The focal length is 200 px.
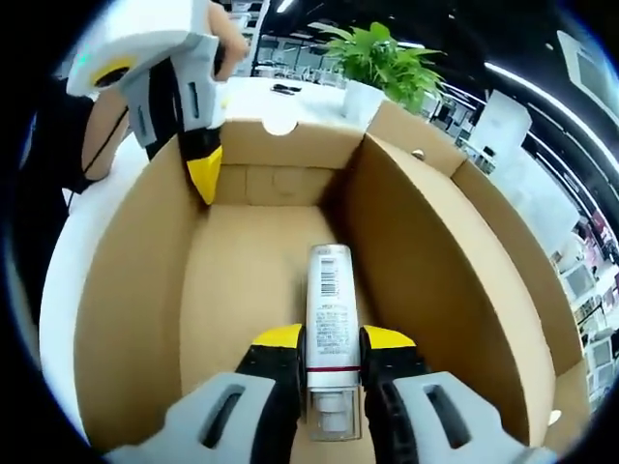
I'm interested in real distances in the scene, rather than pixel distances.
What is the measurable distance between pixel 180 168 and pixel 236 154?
49 mm

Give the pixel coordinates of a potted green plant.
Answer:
(382, 56)

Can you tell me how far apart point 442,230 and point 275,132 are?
0.139 m

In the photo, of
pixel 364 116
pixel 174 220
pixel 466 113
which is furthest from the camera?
pixel 466 113

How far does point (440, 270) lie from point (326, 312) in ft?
0.220

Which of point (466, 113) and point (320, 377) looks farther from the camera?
point (466, 113)

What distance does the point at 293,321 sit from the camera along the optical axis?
0.134 m

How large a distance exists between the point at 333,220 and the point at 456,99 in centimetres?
601.1

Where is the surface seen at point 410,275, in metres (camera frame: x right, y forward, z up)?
(0.056, 0.120, -0.025)

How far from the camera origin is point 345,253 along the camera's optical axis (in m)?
0.134

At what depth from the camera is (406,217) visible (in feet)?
0.410

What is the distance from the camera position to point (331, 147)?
0.547 feet

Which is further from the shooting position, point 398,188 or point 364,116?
point 364,116

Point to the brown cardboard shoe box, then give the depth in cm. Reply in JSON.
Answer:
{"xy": [416, 261], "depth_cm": 11.6}

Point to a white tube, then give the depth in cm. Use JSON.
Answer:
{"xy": [330, 309], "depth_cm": 10.7}

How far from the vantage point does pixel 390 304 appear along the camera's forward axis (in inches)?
5.44

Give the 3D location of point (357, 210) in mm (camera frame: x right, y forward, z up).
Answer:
(31, 182, 24)

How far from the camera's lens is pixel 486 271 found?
8.4cm

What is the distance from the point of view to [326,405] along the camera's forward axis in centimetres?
7.4

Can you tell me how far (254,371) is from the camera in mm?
62
